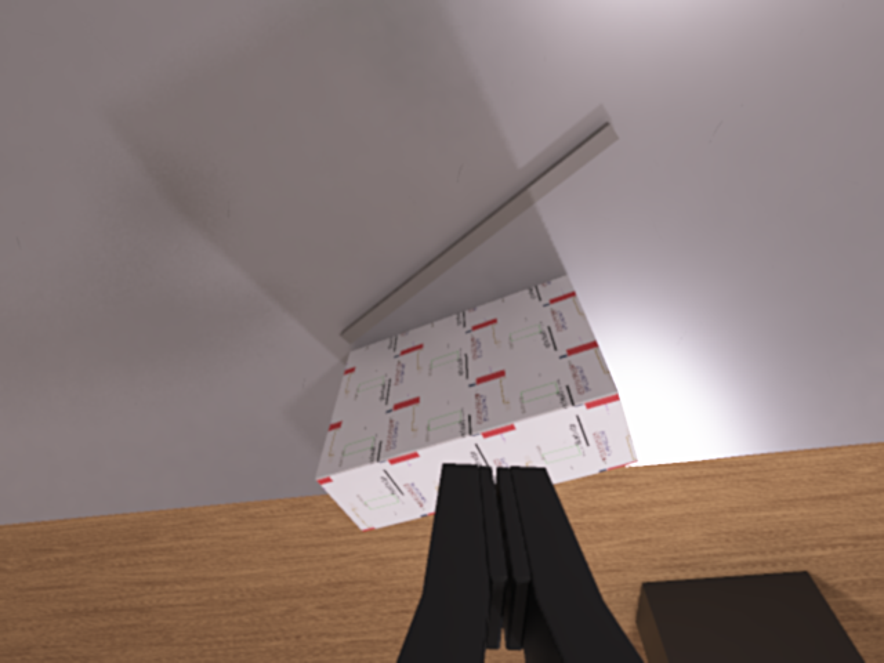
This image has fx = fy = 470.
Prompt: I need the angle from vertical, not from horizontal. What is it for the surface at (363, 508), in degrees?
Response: 90 degrees

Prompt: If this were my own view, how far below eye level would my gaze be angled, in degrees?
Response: 55 degrees

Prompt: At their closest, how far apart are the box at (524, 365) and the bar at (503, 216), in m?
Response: 0.011 metres

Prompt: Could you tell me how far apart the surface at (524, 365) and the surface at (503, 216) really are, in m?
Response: 0.104 metres

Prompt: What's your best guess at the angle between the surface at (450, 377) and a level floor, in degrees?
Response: 90 degrees

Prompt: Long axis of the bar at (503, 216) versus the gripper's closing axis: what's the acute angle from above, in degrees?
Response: 43 degrees

